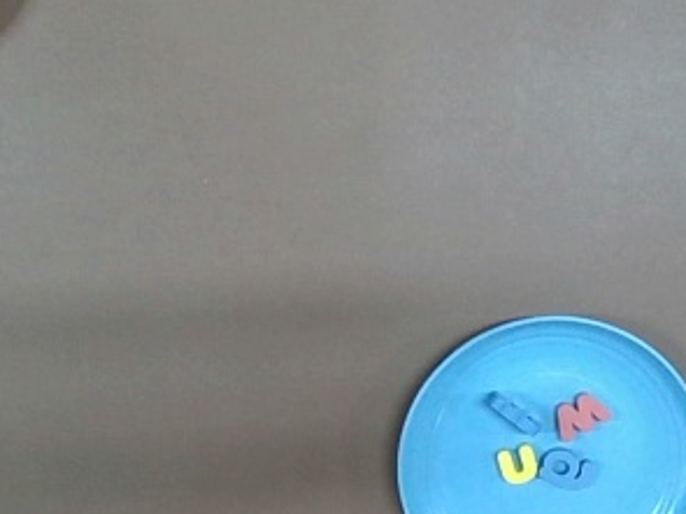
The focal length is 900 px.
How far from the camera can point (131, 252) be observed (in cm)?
60.0

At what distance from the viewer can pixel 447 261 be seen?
0.57m

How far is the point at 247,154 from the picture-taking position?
58.5cm

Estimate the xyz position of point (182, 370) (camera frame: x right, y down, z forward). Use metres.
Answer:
(-0.103, 0.075, 0.601)

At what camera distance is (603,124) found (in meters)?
0.55

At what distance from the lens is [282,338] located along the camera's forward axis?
590 mm

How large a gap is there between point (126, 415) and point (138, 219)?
12.8cm

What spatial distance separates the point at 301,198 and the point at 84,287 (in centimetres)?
15.2

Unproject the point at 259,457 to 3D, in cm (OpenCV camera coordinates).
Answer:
(-5.5, 13.3, 59.8)

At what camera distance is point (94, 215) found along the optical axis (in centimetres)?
60.2

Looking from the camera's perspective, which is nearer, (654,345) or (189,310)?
(654,345)

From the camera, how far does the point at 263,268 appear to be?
1.932ft

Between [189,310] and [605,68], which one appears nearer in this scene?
[605,68]

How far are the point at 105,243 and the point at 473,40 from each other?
10.38 inches

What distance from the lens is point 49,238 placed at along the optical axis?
0.61 metres

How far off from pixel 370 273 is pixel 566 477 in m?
0.18

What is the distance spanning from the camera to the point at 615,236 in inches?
21.83

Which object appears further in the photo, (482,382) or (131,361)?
(131,361)

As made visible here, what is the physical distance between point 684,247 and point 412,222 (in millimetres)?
172

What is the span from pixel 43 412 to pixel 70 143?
17.7cm

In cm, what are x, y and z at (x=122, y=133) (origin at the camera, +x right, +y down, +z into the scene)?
(-13.5, -7.5, 59.5)
